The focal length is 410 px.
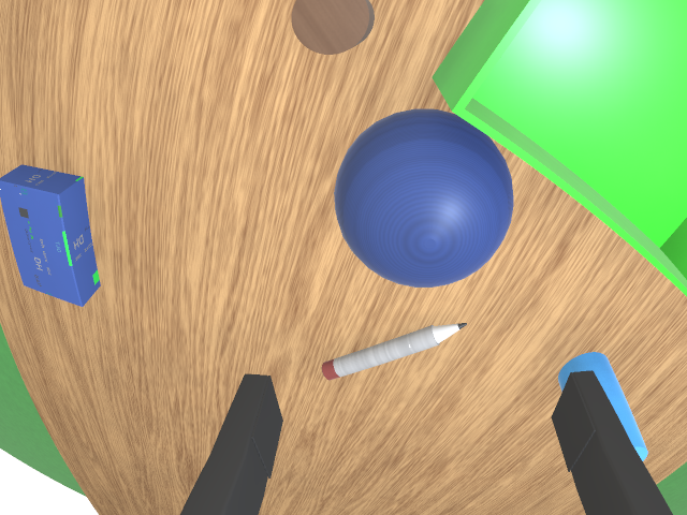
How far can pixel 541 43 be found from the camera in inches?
5.42

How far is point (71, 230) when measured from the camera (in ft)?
0.650

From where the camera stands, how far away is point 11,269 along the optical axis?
25.1cm

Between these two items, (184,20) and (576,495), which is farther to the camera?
(576,495)

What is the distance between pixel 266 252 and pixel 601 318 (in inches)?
7.82

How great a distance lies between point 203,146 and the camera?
0.184 meters

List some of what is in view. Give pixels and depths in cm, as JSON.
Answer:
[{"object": "bin", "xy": [666, 122], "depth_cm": 14.3}, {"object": "box", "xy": [50, 232], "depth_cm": 19.3}, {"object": "marker", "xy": [389, 350], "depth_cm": 22.7}, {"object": "ball", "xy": [423, 197], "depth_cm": 11.8}, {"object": "cylinder", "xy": [332, 24], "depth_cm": 12.1}]

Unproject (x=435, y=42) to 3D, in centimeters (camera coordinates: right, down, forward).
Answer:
(3.6, -8.7, 14.8)

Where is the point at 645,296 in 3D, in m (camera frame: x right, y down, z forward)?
(0.181, 0.024, 0.200)

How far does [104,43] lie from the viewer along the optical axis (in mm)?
159

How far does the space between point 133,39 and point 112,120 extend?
44 millimetres

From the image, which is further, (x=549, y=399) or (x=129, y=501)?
(x=129, y=501)

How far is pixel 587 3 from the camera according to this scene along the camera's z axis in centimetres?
12.4

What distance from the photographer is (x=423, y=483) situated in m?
0.334

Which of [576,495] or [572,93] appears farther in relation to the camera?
[576,495]

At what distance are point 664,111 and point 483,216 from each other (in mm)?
120

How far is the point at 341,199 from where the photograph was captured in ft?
0.451

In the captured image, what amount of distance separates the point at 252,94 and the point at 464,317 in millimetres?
159
